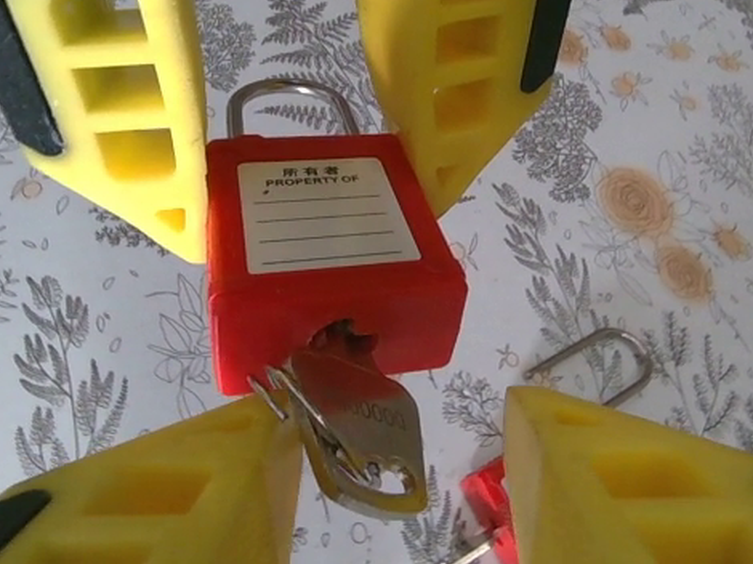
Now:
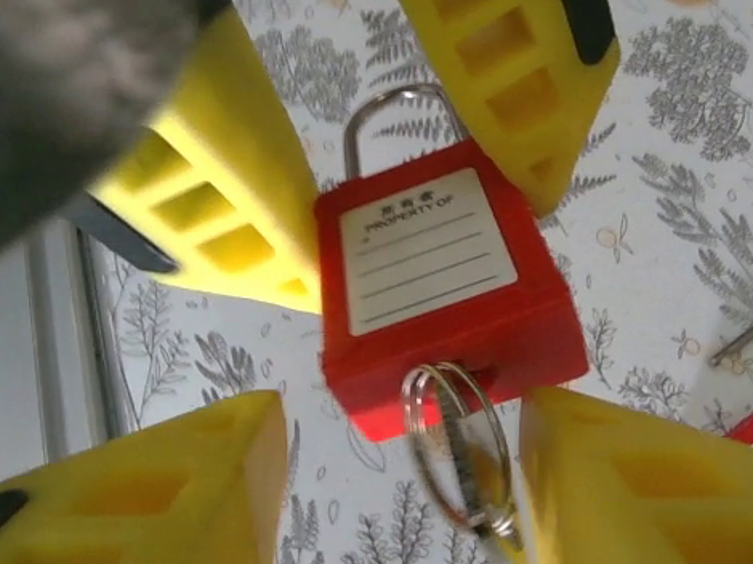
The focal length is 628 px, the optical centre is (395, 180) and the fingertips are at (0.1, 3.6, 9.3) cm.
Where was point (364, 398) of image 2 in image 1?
[251, 333]
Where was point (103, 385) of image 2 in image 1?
out of view
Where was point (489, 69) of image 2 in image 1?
[450, 62]
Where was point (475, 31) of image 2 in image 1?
[457, 21]
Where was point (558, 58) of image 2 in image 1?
[506, 75]
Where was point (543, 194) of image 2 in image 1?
[440, 197]
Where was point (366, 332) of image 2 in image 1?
[263, 273]
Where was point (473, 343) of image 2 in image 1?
[370, 306]
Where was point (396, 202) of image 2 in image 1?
[300, 168]
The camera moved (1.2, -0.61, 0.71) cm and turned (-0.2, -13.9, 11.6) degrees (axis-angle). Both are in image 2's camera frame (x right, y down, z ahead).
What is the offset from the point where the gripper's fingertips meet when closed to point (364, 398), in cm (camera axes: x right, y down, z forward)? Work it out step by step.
In image 1: (251, 333)
Lens distortion: small
With the camera's turn undone = (251, 333) rotated by (0.2, 13.9, -11.6) degrees = (437, 338)
Shift in x = 437 - 364 = 73 px
Pixels from centre = 437 - 395 = 42 px
Depth = (focal length * move right - pixels from centre * move ahead) / shift = (628 * 1.2 - 42 * 0.71) / 73 = (753.6 - 29.82) / 73 = 723.78 / 73 = 9.9 cm
Right of the camera = (x - centre x) * depth / focal length = (364 - 395) * 9.9 / 628 = -0.5 cm
Down from the camera = (y - centre y) * depth / focal length = (398 - 180) * 9.9 / 628 = 3.4 cm
From the fingertips = (right, down, depth) - fingertips = (-0.5, 3.4, 9.9) - (0.1, 3.6, 9.3) = (-0.6, -0.2, 0.6) cm
Between the fingers? maybe
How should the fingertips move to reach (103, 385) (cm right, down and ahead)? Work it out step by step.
In image 1: out of view, so can't triangulate
Estimated depth ≈ 24.7 cm
Right of the camera = (x - centre x) * depth / focal length = (103 - 395) * 24.7 / 628 = -11.5 cm
Down from the camera = (y - centre y) * depth / focal length = (385 - 180) * 24.7 / 628 = 8.1 cm
From the fingertips = (right, down, depth) - fingertips = (-11.5, 8.1, 24.7) - (0.1, 3.6, 9.3) = (-11.6, 4.5, 15.4) cm
Between the fingers? no
